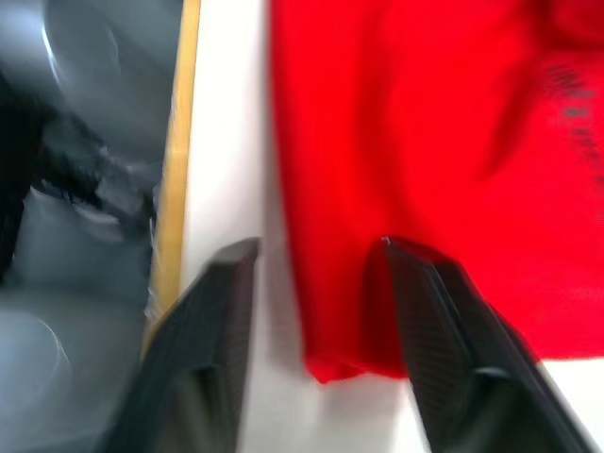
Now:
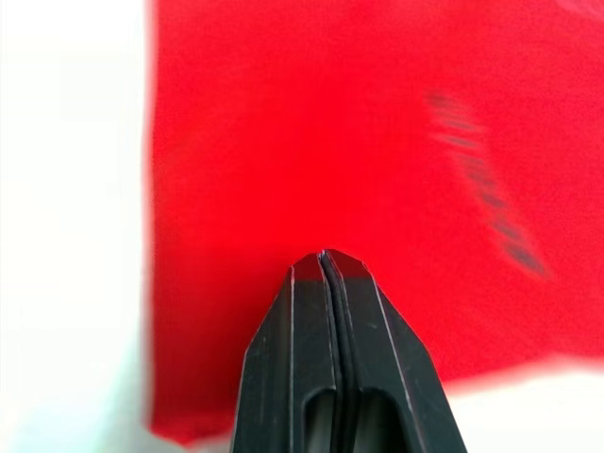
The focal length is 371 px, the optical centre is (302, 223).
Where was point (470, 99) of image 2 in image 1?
out of view
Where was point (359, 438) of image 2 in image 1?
on the gripper
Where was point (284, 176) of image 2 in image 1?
[504, 159]
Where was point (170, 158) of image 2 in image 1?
[403, 104]
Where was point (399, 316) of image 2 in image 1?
on the gripper
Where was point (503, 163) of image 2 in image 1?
out of view
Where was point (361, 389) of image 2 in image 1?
on the gripper
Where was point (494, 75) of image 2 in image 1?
out of view
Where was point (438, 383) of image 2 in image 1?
on the gripper
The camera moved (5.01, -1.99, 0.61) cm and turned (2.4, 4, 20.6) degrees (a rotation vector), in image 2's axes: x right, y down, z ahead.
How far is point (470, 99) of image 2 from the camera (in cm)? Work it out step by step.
Match in image 1: out of view, so can't triangulate
Depth by eye ≈ 13.0 cm
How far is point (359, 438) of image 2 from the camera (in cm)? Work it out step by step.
Match in image 1: it moves with the camera, so can't triangulate
Depth by eye ≈ 5.9 cm
